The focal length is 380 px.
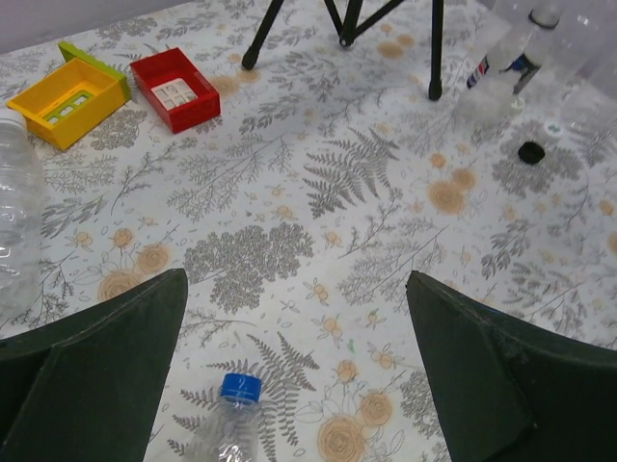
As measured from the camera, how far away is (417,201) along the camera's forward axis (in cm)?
43.8

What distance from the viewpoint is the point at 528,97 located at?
1.813 feet

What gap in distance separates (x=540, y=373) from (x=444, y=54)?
62.0 centimetres

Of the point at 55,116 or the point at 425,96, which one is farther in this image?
the point at 425,96

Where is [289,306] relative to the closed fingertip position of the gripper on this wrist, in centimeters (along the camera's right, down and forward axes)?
(-0.9, 5.1, 21.2)

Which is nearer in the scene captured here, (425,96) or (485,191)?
(485,191)

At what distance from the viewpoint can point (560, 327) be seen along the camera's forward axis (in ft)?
1.263

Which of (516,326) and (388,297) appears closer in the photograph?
(516,326)

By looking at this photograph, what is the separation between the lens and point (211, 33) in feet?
1.749

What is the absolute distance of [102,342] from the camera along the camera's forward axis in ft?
0.294

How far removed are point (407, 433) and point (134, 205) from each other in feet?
1.112

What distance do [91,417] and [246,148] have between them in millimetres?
386

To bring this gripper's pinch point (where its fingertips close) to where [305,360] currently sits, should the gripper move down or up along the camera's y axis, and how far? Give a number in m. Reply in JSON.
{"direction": "down", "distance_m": 0.095}

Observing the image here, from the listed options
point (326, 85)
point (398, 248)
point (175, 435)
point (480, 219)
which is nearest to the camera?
point (175, 435)

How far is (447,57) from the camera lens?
574 mm

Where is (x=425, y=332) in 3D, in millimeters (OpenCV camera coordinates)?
(43, 34, 130)

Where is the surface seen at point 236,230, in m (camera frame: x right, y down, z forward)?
(-0.066, -0.004, 0.392)

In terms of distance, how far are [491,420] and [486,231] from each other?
38.7 centimetres

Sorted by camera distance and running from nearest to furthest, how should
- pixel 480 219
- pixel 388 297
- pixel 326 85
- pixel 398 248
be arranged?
pixel 388 297, pixel 398 248, pixel 480 219, pixel 326 85

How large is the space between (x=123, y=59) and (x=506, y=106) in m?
0.495

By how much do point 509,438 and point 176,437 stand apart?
29.0 centimetres

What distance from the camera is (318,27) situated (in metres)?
0.569

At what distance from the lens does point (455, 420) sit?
10.4 centimetres

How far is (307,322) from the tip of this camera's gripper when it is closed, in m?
0.217

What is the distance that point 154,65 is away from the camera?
46.0cm

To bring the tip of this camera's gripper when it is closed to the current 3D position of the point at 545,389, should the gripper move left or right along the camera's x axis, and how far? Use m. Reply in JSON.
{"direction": "right", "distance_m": 0.044}

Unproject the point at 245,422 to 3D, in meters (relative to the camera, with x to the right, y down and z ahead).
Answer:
(-0.041, 0.139, 0.279)
